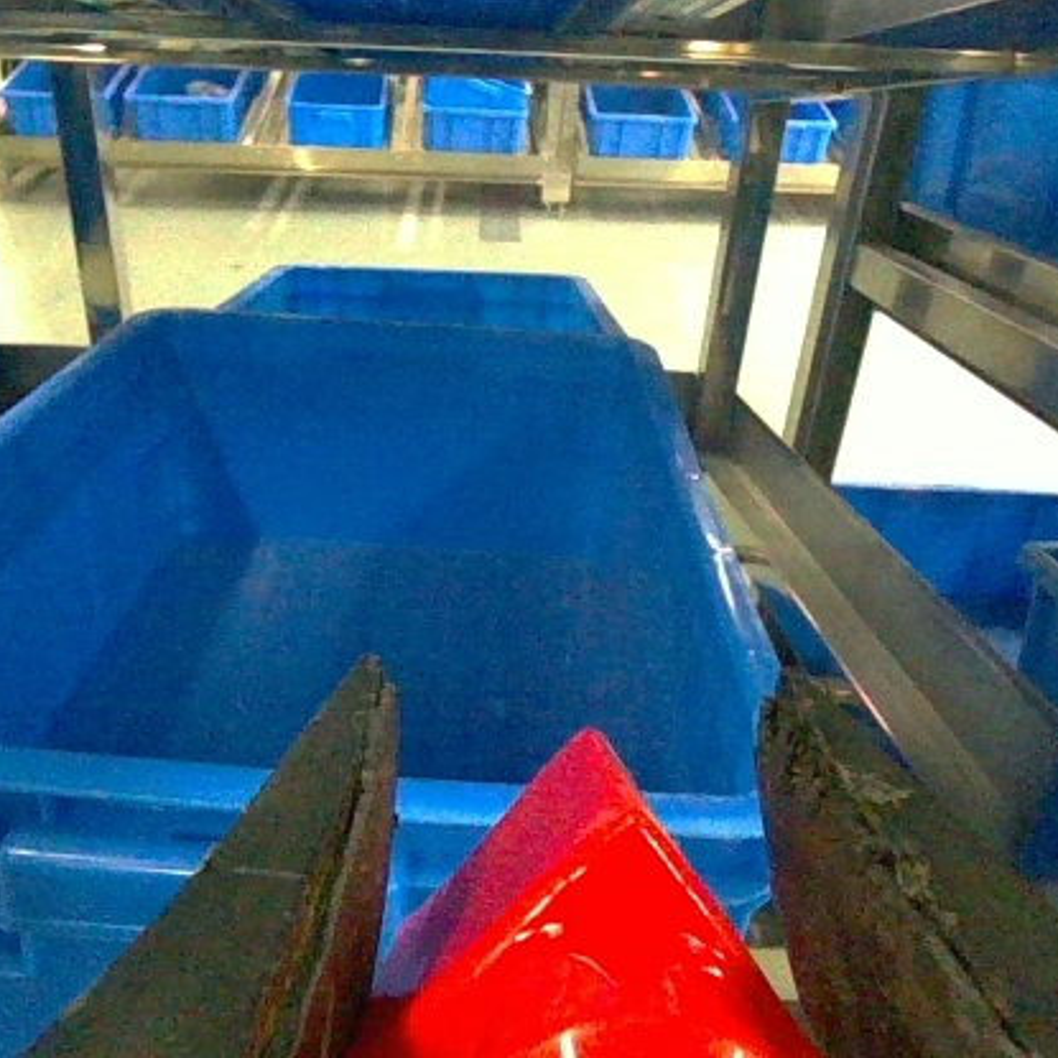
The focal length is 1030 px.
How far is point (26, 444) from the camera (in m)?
0.476
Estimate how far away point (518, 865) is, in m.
0.080
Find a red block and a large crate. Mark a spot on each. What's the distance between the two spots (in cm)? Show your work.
Red block: at (574, 942), depth ~ 7.3 cm
Large crate: at (376, 294), depth ~ 107.4 cm
Gap in the image plane ~ 24.7 cm
Depth gap = 107.4 - 7.3 = 100.1 cm
Straight-line distance = sqrt(gap in the image plane**2 + depth gap**2) = sqrt(24.7**2 + 100.1**2) = 103.1 cm
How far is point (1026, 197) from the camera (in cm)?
81.4
